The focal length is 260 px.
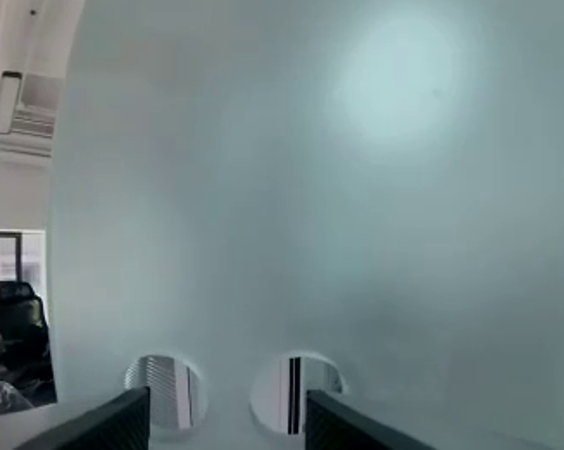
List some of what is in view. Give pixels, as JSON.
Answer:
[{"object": "door panel", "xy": [406, 178]}]

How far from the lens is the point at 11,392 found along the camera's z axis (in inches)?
18.63

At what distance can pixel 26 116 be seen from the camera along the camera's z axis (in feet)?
7.089

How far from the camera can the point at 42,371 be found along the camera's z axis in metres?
1.012

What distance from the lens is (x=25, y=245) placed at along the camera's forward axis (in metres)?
2.585

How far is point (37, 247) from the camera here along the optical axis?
269.9cm

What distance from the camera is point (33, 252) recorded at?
8.757 ft

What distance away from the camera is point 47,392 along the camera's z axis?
3.001 ft
